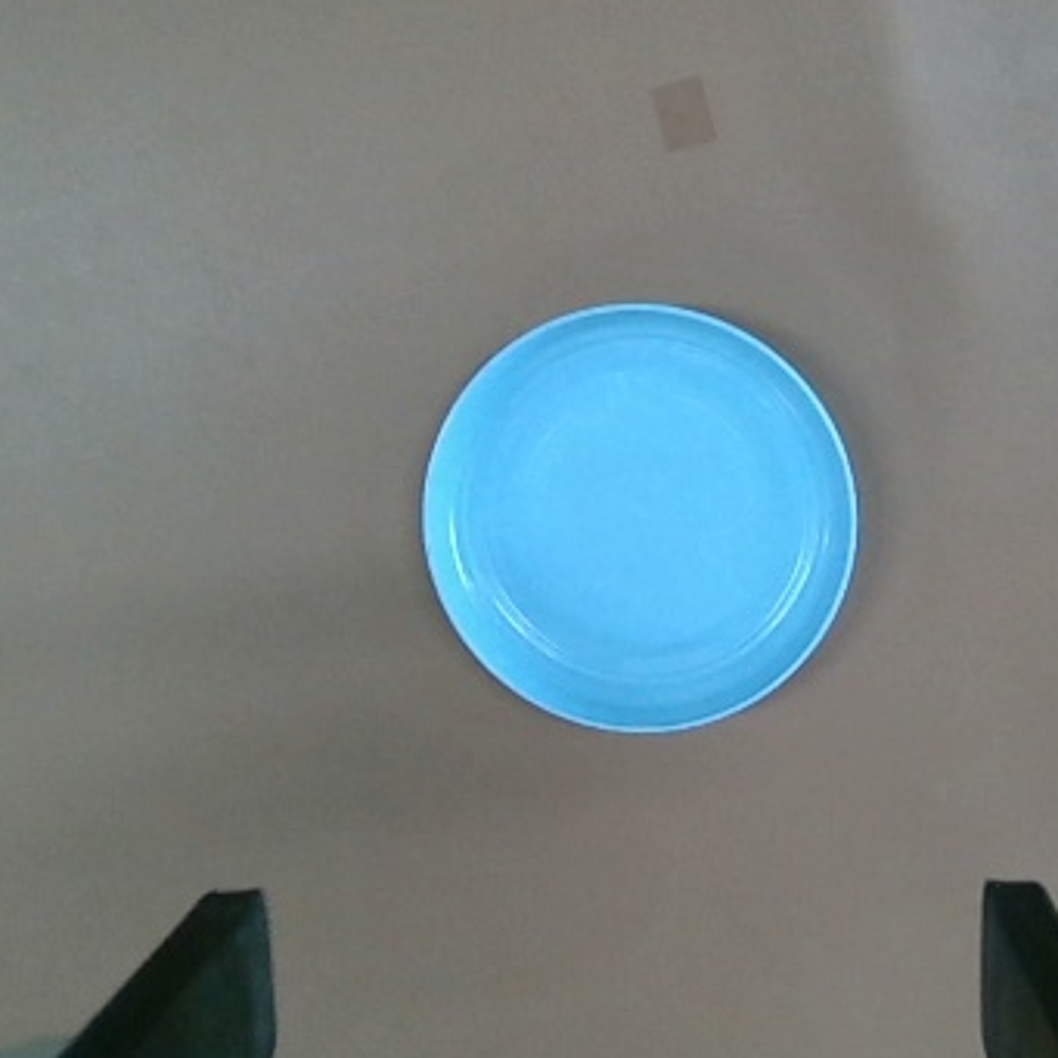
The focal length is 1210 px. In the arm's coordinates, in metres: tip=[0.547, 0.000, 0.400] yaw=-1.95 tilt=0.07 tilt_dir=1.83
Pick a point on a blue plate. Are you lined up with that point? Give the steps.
Blue plate: at (640, 494)
Where the gripper would land: (732, 477)
Error right in the image ≈ -0.043 m
Error up in the image ≈ -0.008 m
Image right, in the arm's axes = (cos(yaw), sin(yaw)) = (cos(-1.95), sin(-1.95)) = (-0.370, -0.929)
Image up, in the arm's axes = (-sin(yaw), cos(yaw)) = (0.929, -0.370)
Move = error right × image right + error up × image up = -0.043 × (-0.370, -0.929) + (-0.008) × (0.929, -0.370) = (0.008, 0.043) m
Target = tip + move = (0.547, 0.000) + (0.008, 0.043) = (0.555, 0.043) m
Distance to move = √(0.008² + 0.043²) = 0.044 m
Lined up (within 0.02 m)? 0.044 ≥ 0.02, so no
